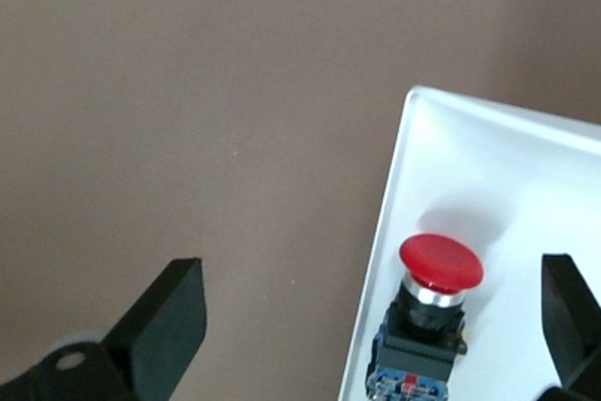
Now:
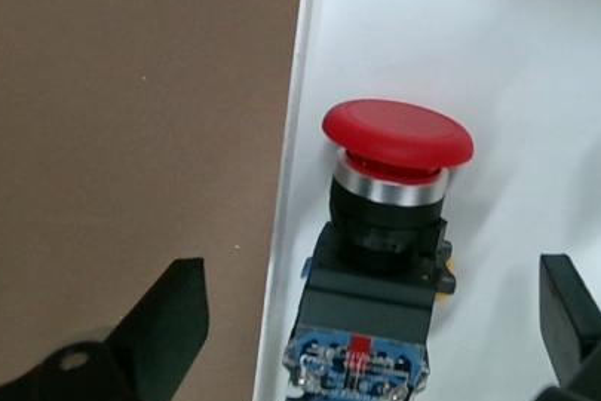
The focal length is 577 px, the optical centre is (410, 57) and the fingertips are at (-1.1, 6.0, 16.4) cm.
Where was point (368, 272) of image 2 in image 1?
[419, 339]
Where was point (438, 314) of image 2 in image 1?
[456, 364]
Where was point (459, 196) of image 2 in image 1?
[470, 292]
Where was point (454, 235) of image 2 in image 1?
[467, 317]
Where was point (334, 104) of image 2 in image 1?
[405, 239]
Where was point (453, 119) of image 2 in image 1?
[470, 247]
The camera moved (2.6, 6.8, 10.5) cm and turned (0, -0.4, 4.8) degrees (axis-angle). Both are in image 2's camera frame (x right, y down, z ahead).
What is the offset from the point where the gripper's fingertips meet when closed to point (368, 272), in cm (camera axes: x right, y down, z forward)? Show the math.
Same point in image 1: (419, 339)
Lens distortion: small
With the camera's turn undone = (419, 339) rotated by (0, 0.4, -4.8) degrees = (447, 337)
Parallax in x = 447 - 368 = 79 px
Pixels from centre = 447 - 410 = 37 px
Depth = (focal length * move right - pixels from centre * move ahead) / parallax = (577 * 2.6 - 37 * 10.5) / 79 = (1500.2 - 388.5) / 79 = 1111.7 / 79 = 14.1 cm
Right of the camera = (x - centre x) * depth / focal length = (368 - 410) * 14.1 / 577 = -1.0 cm
Down from the camera = (y - centre y) * depth / focal length = (272 - 57) * 14.1 / 577 = 5.3 cm
From the fingertips = (right, down, depth) - fingertips = (-1.0, 5.3, 14.1) - (-1.1, 6.0, 16.4) = (0.1, -0.7, -2.3) cm
If I closed now, would that point be between the fingertips? yes
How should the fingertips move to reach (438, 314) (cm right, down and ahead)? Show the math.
Same point in image 1: (456, 364)
Lens distortion: too large to triangulate
Depth: about 16.8 cm
Right of the camera = (x - centre x) * depth / focal length = (438 - 410) * 16.8 / 577 = 0.8 cm
Down from the camera = (y - centre y) * depth / focal length = (314 - 57) * 16.8 / 577 = 7.5 cm
From the fingertips = (right, down, depth) - fingertips = (0.8, 7.5, 16.8) - (-1.1, 6.0, 16.4) = (1.9, 1.5, 0.4) cm
If I closed now, would that point be between the fingertips? maybe
